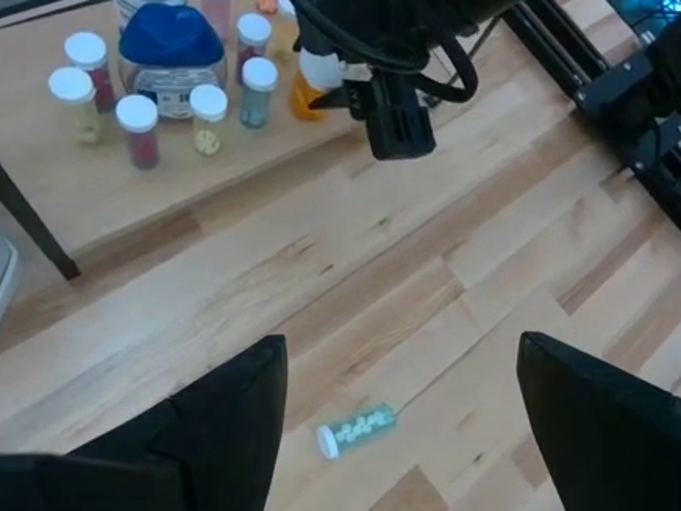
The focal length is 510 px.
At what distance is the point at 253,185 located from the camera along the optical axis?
0.48 m

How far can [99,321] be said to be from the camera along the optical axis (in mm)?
401

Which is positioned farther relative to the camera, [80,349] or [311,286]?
[311,286]

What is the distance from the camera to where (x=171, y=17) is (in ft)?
1.16

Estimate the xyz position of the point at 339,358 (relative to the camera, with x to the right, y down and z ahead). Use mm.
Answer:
(0, 90, 439)

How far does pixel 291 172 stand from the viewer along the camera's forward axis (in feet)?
1.61

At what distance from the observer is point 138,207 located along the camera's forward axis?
0.39m

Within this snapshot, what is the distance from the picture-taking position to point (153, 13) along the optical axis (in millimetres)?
351

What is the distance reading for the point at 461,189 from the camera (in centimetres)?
53.7

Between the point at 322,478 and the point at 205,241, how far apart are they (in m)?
0.22

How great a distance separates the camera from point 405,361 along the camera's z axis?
0.45 meters

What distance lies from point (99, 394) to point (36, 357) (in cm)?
5.4

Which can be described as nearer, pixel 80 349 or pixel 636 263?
pixel 80 349

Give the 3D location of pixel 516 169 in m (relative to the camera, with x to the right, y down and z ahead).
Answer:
(0.199, -0.097, 0.568)

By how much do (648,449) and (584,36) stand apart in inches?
28.57

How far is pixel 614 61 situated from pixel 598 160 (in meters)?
0.17

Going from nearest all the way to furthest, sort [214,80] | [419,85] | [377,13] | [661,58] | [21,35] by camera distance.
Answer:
[377,13] < [419,85] < [214,80] < [21,35] < [661,58]

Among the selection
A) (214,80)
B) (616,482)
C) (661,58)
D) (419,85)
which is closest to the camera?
(616,482)

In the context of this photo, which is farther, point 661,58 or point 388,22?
point 661,58

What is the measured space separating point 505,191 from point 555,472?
498mm

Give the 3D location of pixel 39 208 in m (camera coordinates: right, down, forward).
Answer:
(-0.219, -0.034, 0.375)

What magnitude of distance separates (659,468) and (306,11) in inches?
11.29

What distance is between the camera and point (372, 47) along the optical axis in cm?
30.1
